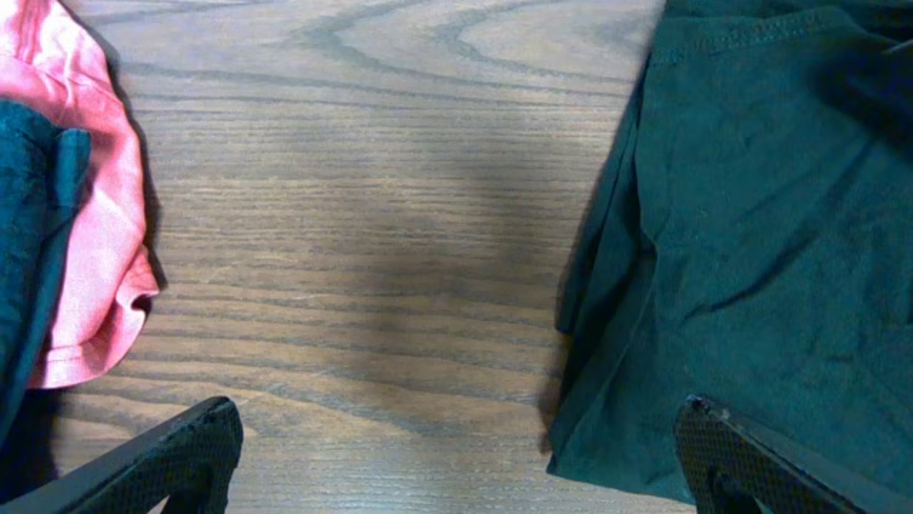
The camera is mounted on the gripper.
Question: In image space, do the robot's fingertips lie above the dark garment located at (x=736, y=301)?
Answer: No.

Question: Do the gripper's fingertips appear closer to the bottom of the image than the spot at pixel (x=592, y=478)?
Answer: No.

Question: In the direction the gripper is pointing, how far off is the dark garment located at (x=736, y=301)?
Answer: About 13.4cm.

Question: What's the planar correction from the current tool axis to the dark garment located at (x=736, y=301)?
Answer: Right: 14.4cm, then down: 5.3cm.

